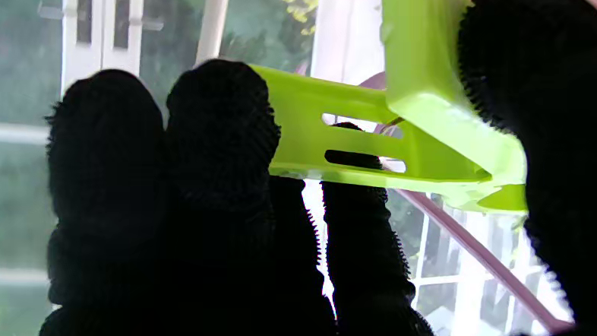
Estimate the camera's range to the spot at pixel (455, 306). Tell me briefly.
Its depth is about 72 cm.

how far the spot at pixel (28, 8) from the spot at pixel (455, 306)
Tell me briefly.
roughly 75 cm

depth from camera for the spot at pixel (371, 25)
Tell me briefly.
55 cm from the camera.

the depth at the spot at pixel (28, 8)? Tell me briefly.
Around 46 cm.

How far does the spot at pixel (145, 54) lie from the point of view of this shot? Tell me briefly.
That's 50 cm.

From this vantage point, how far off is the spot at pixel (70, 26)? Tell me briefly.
The camera is 48 cm from the spot at pixel (70, 26).

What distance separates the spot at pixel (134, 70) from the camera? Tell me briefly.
It's about 51 cm away.

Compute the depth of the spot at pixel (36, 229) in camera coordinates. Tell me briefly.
Somewhere near 53 cm.

